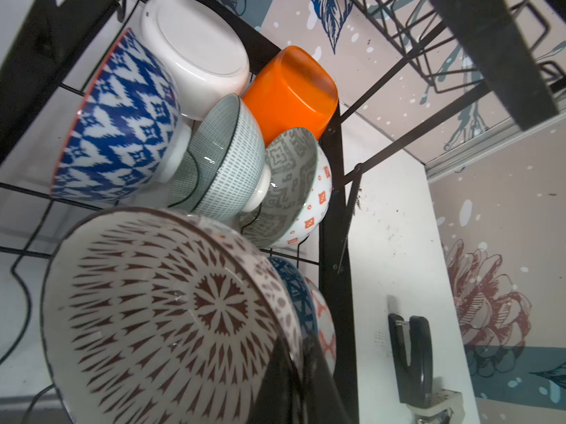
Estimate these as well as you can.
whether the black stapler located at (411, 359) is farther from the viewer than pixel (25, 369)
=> yes
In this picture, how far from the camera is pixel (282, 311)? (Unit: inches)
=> 2.9 inches
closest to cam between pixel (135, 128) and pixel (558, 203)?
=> pixel (135, 128)
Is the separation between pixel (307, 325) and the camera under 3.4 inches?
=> no
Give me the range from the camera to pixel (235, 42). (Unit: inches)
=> 10.2 inches
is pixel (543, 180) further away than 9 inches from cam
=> yes
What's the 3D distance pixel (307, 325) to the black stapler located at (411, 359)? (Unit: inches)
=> 10.3 inches
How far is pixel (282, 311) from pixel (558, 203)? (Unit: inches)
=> 25.2 inches
